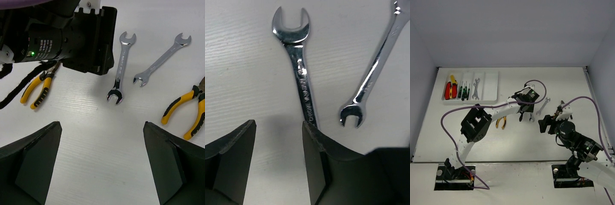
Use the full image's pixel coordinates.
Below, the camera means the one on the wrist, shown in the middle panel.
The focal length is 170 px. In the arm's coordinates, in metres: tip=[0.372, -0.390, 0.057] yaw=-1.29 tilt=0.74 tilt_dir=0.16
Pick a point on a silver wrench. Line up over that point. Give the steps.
Silver wrench: pixel (295, 64)
Going straight down, the gripper lands at: (276, 117)
Gap right in the image ~ 0.019 m
Gap up in the image ~ 0.055 m
Image right, in the arm's axes = (cos(yaw), sin(yaw)) = (cos(-1.29), sin(-1.29)) = (0.277, -0.961)
Image up, in the arm's axes = (-sin(yaw), cos(yaw)) = (0.961, 0.277)
Move = gap right * image right + gap up * image up = 0.019 * (0.277, -0.961) + 0.055 * (0.961, 0.277) = (0.058, -0.003) m
Goal = tip + move = (0.372, -0.390) + (0.058, -0.003) = (0.430, -0.393) m
Length of the move = sqrt(0.058**2 + (-0.003)**2) = 0.058 m
Already lined up (within 0.02 m)? 0.058 >= 0.02, so no
